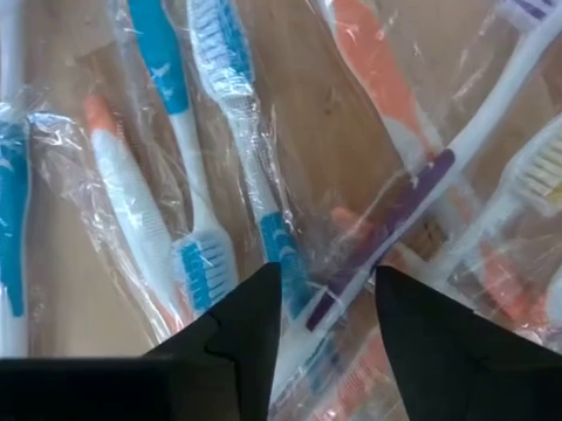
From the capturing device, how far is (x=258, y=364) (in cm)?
7.3

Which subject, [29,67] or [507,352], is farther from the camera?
[29,67]

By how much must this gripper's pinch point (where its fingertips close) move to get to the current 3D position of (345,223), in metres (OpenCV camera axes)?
(0.005, -0.016, 0.001)

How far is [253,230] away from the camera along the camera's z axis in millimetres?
112

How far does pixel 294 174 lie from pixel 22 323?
101 millimetres

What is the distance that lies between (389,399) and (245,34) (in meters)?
0.12

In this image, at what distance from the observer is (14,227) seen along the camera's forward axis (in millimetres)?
119

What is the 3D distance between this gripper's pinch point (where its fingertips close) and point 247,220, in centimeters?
2.9

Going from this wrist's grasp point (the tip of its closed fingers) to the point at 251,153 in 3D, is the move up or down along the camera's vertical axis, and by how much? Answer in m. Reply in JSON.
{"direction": "up", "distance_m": 0.036}

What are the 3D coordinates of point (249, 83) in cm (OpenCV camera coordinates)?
(-0.8, -3.4, 10.3)

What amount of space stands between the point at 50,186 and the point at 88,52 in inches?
1.63

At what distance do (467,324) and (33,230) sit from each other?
0.409 feet

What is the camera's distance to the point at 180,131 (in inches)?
4.25

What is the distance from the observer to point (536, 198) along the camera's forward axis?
10.2cm

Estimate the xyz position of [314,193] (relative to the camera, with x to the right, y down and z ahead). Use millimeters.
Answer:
(10, -5, 109)

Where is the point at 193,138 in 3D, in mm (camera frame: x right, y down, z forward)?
(-25, -20, 109)

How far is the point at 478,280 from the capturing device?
10.7cm

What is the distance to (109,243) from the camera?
11.8cm

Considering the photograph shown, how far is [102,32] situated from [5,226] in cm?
6.6

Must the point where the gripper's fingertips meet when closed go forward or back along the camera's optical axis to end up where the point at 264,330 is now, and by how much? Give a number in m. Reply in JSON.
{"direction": "back", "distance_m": 0.031}

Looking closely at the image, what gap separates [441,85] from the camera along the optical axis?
0.10 metres

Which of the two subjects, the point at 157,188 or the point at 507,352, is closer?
the point at 507,352

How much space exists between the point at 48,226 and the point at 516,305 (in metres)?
0.14

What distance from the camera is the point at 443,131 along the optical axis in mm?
104
